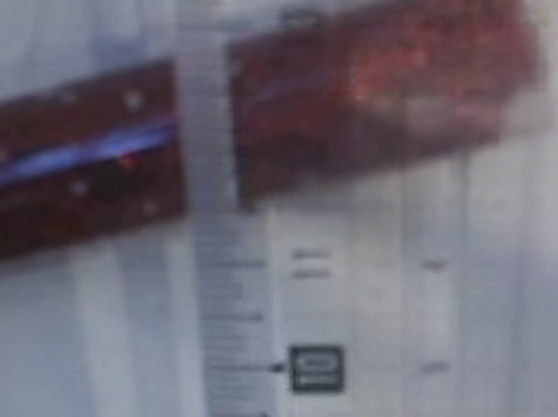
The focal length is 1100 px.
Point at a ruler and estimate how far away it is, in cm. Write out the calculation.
Location: (359, 306)
Edge pixels: (206, 352), (519, 346)
Size in pixels = sqrt((519 - 206)^2 + (352 - 346)^2) = 313 px
Physical size ≈ 3.1 cm
Depth = focal length * physical size / size in pixels = 1100 * 3.1 / 313 = 10.9 cm
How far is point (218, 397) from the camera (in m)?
0.106
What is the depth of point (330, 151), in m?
0.092
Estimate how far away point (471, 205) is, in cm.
10.2
